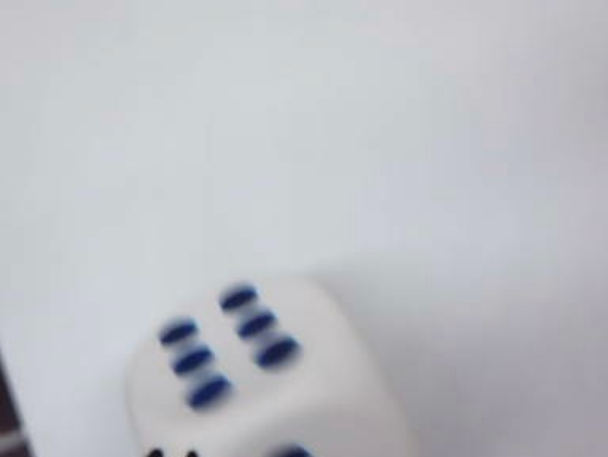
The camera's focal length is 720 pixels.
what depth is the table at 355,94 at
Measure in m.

0.348 meters.

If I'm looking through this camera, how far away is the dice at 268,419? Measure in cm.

21.1 centimeters.

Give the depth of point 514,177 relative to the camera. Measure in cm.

33.1 centimeters.

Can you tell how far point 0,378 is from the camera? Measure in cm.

35.5 centimeters.

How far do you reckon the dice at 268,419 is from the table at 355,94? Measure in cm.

18.5 centimeters.

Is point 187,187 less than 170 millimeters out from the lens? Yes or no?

No.

